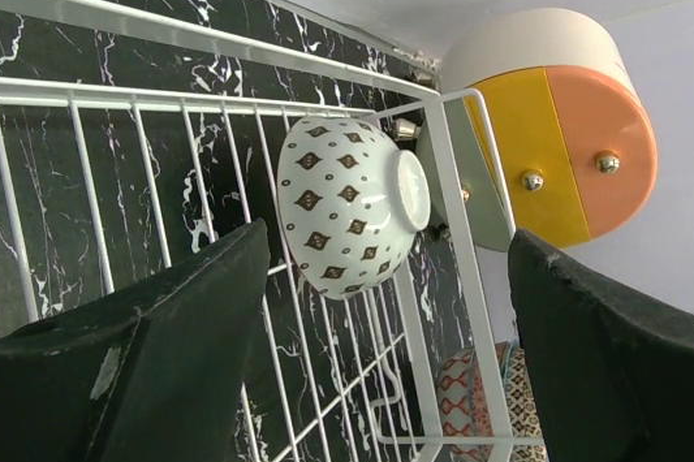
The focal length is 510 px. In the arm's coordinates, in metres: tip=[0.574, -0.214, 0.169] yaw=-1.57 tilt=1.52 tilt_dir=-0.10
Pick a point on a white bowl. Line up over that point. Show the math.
White bowl: pixel (353, 194)
Where the gripper would land: (54, 304)
Offset right in the picture ≈ 0.082 m
Offset up in the picture ≈ 0.074 m
Picture right, in the arm's axes = (cos(yaw), sin(yaw)) = (cos(-1.57), sin(-1.57)) = (0.001, -1.000)
Picture up, in the arm's axes = (-sin(yaw), cos(yaw)) = (1.000, 0.001)
Move = offset right · picture right + offset up · picture up = 0.082 · (0.001, -1.000) + 0.074 · (1.000, 0.001) = (0.074, -0.082) m
Target = tip + move = (0.574, -0.214) + (0.074, -0.082) = (0.648, -0.296) m
Length of the move = √(0.074² + (-0.082)²) = 0.110 m
Already lined up (within 0.02 m)? 0.110 ≥ 0.02, so no
